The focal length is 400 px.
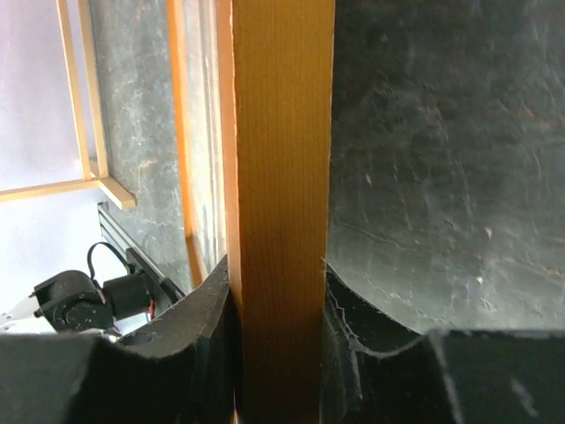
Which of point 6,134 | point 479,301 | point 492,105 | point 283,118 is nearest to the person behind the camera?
point 283,118

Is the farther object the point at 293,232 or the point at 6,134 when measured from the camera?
the point at 6,134

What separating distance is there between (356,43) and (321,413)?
19.0 cm

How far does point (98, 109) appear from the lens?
0.662m

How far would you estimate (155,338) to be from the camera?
7.3 cm

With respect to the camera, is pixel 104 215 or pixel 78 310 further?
pixel 104 215

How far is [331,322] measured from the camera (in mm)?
85

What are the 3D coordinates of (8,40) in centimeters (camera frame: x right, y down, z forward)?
(-43.8, -27.4, 63.6)

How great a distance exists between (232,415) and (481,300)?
0.140 metres

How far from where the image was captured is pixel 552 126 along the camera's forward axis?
153 mm

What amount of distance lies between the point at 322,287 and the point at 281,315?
0.013 metres

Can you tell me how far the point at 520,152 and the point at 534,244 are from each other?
0.039m

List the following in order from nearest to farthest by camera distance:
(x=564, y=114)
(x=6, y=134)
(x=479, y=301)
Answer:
(x=564, y=114), (x=479, y=301), (x=6, y=134)

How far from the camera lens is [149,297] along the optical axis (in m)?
0.600

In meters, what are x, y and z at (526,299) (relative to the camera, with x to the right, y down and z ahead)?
(0.106, 0.038, 0.173)

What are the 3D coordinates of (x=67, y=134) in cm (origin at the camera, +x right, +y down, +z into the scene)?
(-39.1, -14.1, 72.3)

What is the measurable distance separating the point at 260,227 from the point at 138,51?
0.470 m

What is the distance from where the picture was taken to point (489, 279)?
18.5 centimetres

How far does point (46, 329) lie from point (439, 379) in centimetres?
60.7

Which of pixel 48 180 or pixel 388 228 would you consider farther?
pixel 48 180

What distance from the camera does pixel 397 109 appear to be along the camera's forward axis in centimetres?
20.7

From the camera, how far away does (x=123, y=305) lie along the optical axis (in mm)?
574

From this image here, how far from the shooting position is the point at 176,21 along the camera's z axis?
373 millimetres
